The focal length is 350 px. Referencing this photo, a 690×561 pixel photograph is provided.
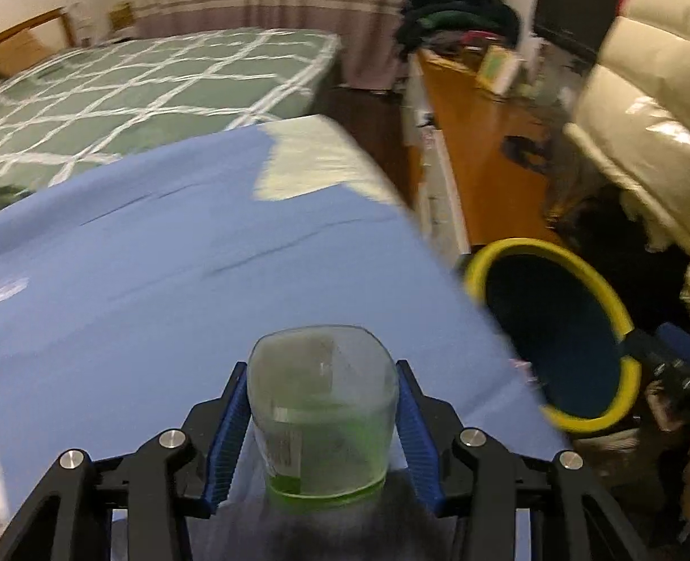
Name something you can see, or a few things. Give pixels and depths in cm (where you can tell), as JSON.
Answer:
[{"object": "bin", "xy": [555, 328], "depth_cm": 40.5}, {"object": "blue-covered table", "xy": [162, 255], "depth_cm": 22.2}, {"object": "green checked bed", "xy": [122, 96], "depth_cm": 88.9}, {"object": "clear plastic bottle", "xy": [323, 424]}]

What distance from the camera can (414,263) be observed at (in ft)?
0.819

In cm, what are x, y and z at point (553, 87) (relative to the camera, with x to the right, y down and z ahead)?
(90.3, -81.4, 111.6)

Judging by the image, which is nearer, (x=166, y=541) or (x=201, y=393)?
(x=166, y=541)

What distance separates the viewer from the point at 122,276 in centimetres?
20.7

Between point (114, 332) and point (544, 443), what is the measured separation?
27.6 centimetres

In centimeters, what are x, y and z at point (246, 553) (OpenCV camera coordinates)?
(-4.3, 12.6, 12.0)

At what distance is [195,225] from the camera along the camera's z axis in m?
0.243

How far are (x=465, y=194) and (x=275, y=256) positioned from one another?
519 millimetres

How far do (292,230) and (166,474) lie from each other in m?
0.210

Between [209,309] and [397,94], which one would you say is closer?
[209,309]

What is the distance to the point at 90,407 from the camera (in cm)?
14.9

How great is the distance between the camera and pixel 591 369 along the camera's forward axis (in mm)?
351

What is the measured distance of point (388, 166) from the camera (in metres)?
1.844

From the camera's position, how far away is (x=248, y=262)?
228 mm

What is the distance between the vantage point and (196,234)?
237 mm

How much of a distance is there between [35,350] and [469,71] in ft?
5.877
